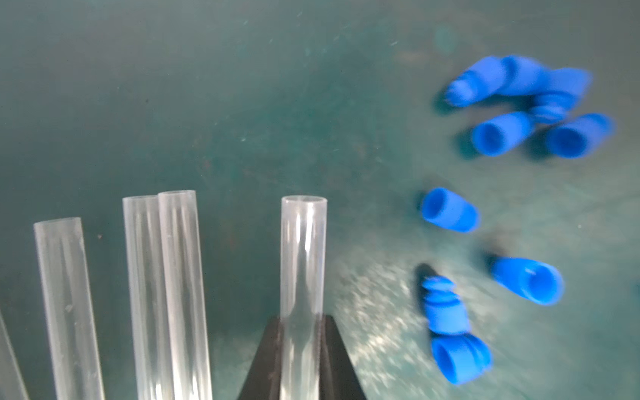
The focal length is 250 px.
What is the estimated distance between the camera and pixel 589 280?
13.2 centimetres

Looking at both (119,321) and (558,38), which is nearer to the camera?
(119,321)

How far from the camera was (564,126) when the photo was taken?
12.0 centimetres

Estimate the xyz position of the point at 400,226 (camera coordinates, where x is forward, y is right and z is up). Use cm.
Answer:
(12.2, 3.7, -1.1)

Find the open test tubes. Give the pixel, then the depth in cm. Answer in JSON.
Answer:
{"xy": [176, 294], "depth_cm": 10.9}

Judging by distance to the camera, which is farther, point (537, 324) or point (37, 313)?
point (537, 324)

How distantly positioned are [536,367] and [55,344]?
217mm

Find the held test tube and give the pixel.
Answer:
(301, 286)

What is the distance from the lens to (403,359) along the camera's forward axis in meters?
0.12

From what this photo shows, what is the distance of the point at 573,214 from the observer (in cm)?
13.1

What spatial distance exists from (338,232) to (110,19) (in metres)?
0.14

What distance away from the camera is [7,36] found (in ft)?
0.34

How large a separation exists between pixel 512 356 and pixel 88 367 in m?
0.19

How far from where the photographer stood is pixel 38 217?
0.10 meters

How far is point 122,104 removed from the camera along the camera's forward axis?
108 millimetres

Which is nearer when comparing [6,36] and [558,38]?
[6,36]

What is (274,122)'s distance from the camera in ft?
0.38

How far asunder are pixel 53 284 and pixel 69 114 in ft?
0.24

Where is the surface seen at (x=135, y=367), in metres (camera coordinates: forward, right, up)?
(0.107, -0.081, -0.069)
